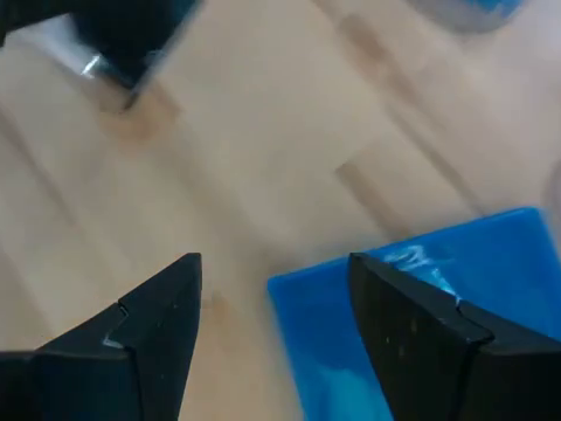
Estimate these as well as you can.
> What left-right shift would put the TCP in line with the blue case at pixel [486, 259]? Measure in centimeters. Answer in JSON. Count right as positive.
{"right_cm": 10.6}
